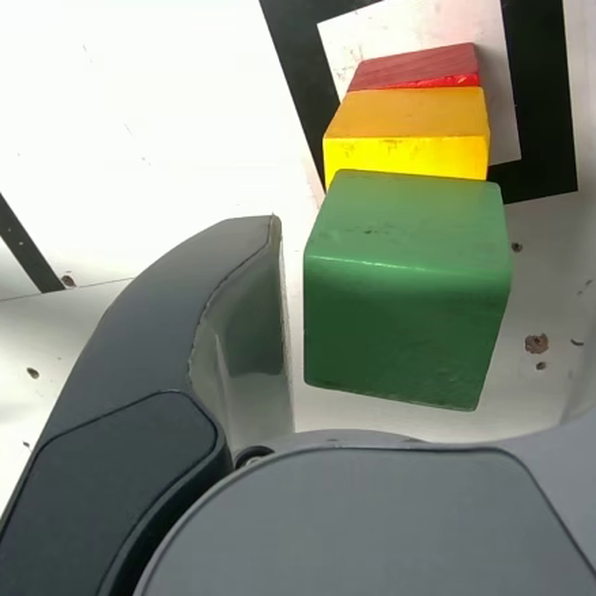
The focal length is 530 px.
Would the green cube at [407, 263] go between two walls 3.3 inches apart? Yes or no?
yes

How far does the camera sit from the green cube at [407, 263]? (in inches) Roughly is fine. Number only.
4

